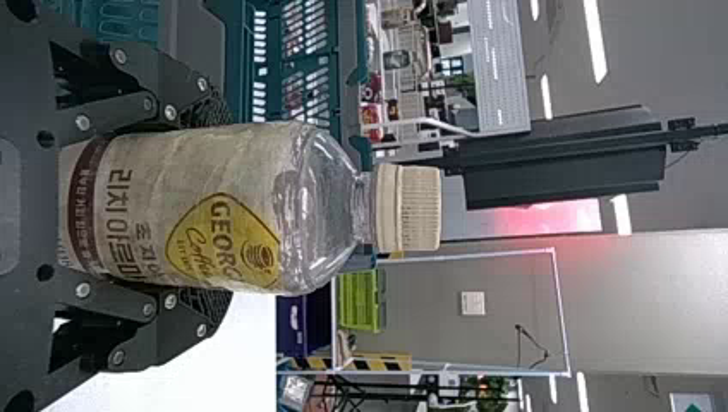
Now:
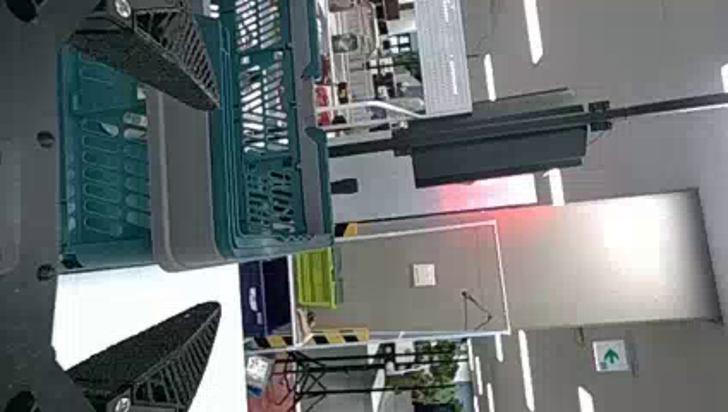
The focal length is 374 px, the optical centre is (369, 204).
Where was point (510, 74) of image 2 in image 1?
[571, 95]
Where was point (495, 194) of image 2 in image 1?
[553, 220]
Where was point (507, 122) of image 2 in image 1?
[571, 141]
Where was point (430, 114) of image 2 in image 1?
[484, 132]
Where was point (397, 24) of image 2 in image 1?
[450, 48]
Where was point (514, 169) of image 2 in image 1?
[580, 192]
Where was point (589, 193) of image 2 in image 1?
[663, 222]
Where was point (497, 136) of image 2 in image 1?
[558, 156]
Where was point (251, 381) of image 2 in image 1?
[289, 402]
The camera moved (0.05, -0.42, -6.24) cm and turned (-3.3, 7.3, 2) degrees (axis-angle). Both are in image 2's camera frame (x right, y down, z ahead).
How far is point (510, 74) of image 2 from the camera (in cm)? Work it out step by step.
In image 1: (571, 95)
Lens distortion: small
Corrected for the turn = (571, 95) rotated by (3.3, -7.3, -2) degrees = (512, 72)
Disparity in x = 512 - 510 = 2 px, too small to triangulate
Depth by eye ≈ 514.3 cm
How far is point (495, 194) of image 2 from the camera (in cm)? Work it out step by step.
In image 1: (553, 220)
Lens distortion: small
Corrected for the turn = (553, 220) rotated by (3.3, -7.3, -2) degrees = (497, 193)
Disparity in x = 497 - 495 = 2 px, too small to triangulate
Depth by eye ≈ 223.8 cm
